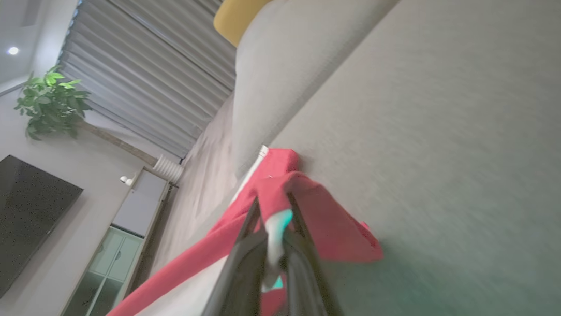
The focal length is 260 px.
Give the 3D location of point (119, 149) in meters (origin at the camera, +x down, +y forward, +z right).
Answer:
(-0.113, 3.278, -2.111)

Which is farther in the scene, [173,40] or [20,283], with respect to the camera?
[173,40]

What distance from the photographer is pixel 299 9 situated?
0.943 meters

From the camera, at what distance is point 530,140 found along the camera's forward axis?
0.139 meters

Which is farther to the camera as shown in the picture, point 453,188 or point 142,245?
point 142,245

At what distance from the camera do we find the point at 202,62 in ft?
11.531

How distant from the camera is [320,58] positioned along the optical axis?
0.560m

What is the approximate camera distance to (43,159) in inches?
98.21

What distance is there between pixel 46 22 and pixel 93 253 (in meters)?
2.940

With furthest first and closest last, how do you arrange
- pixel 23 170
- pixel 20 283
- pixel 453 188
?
pixel 23 170, pixel 20 283, pixel 453 188

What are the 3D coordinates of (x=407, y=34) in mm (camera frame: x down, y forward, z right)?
(-135, 293, 139)

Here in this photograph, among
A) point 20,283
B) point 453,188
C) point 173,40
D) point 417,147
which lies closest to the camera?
point 453,188

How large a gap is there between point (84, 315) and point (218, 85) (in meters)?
3.002

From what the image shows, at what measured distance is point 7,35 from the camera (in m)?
2.540

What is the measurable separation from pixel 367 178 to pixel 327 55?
0.408 m

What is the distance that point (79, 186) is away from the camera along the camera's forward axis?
8.435 ft

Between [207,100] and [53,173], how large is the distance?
2058 mm

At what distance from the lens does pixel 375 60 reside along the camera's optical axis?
31.3 centimetres

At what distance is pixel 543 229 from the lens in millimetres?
116

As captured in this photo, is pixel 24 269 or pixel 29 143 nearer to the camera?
pixel 24 269

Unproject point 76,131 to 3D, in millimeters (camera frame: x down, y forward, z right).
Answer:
(-331, 3029, -2497)

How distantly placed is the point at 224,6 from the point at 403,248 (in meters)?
2.824

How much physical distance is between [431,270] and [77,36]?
4.330m
